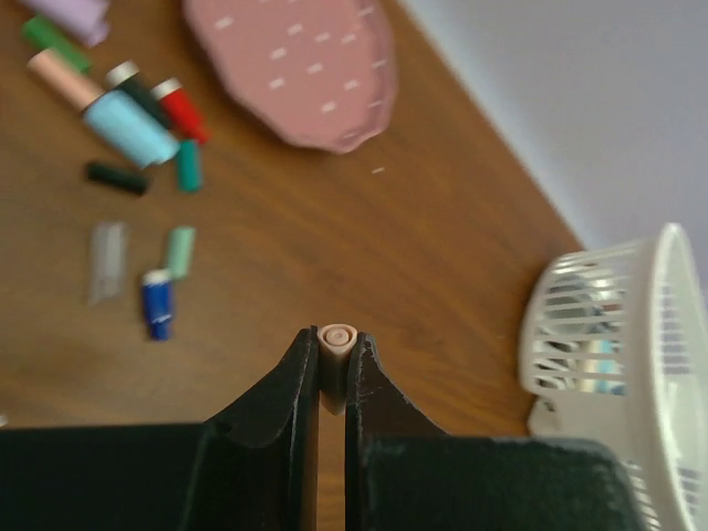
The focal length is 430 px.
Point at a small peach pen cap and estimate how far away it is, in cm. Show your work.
Location: (48, 63)
Opposite edges: (55, 90), (73, 68)
Apparent size = √((73 - 55)² + (90 - 68)²) = 28 px
Real size ≈ 1.4 cm
Distance = focal length × real size / apparent size = 430 × 1.4 / 28 = 21.5 cm
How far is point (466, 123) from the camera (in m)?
0.530
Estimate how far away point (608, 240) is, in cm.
79.3
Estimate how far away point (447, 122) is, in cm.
50.0
